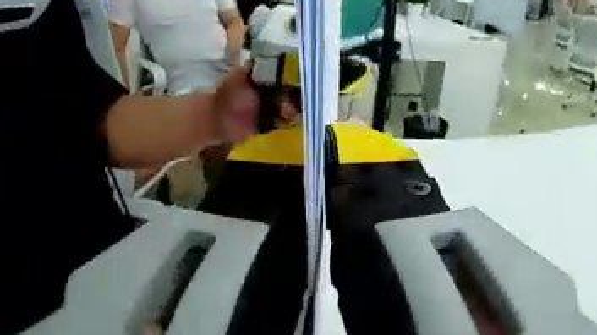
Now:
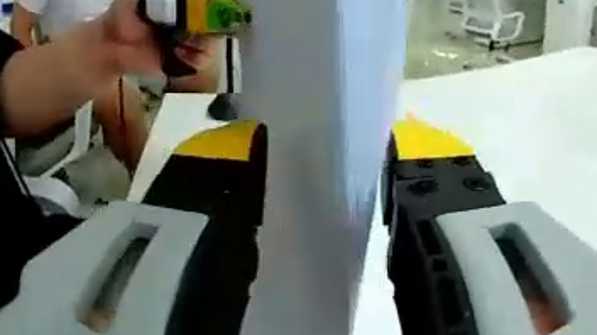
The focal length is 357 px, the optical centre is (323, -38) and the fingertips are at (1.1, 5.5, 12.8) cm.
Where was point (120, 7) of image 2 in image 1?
[233, 83]
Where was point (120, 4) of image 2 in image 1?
[233, 80]
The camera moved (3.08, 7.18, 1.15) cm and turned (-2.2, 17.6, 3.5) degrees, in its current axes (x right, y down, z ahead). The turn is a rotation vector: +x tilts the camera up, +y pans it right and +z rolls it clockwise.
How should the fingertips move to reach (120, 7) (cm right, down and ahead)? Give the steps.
Same point in image 1: (233, 83)
Lens distortion: large, but it mostly cancels out here
With the camera's turn undone = (233, 83) rotated by (2.2, -17.6, -3.5) degrees = (113, 92)
Disparity in y = 92 − 7 = 85 px
Pixels from centre = 92 − (-38) = 130 px
Depth = (focal length × move down − pixels from centre × move ahead) / disparity = (357 × 7.18 − 130 × 1.15) / 85 = (2563.26 − 149.5) / 85 = 2413.76 / 85 = 28.4 cm
Right of the camera ≈ -18.3 cm
Down from the camera ≈ 4.0 cm
From the fingertips = (right, down, depth) − fingertips = (-18.3, 4.0, 28.4) − (1.1, 5.5, 12.8) = (-19.4, -1.5, 15.6) cm
Between the fingers? no
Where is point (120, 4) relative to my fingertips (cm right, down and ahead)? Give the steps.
Same point in image 1: (233, 80)
Lens distortion: large, but it mostly cancels out here
With the camera's turn undone = (233, 80) rotated by (2.2, -17.6, -3.5) degrees = (113, 89)
Disparity in y = 89 − 4 = 85 px
Pixels from centre = 89 − (-38) = 127 px
Depth = (focal length × move down − pixels from centre × move ahead) / disparity = (357 × 7.18 − 127 × 1.15) / 85 = (2563.26 − 146.05) / 85 = 2417.21 / 85 = 28.4 cm
Right of the camera ≈ -18.3 cm
Down from the camera ≈ 3.7 cm
From the fingertips = (right, down, depth) − fingertips = (-18.3, 3.7, 28.4) − (1.1, 5.5, 12.8) = (-19.4, -1.8, 15.6) cm
Between the fingers? no
